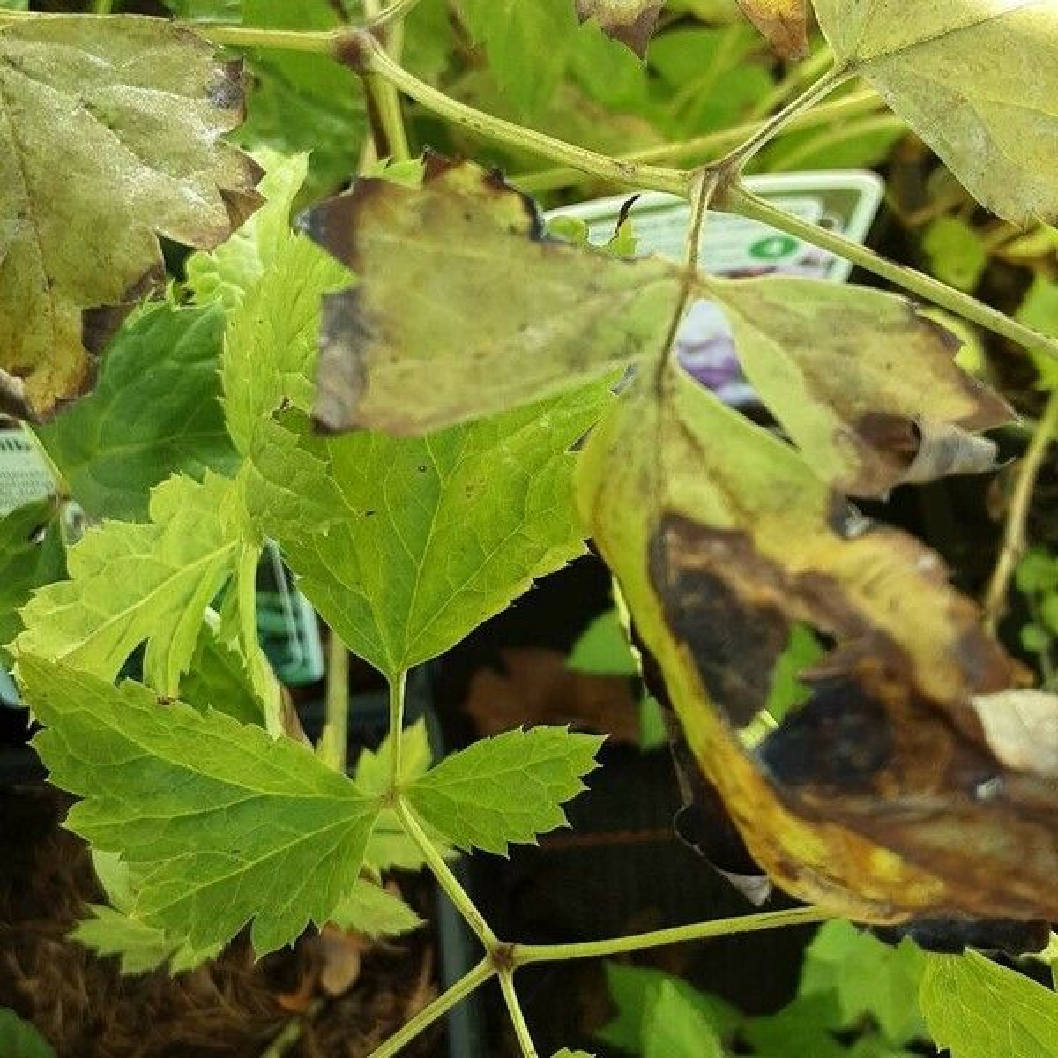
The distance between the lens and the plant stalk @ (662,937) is 38.9 centimetres.
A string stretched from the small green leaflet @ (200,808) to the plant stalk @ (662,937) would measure 8.9 centimetres.
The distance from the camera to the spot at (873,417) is 30.0 centimetres.
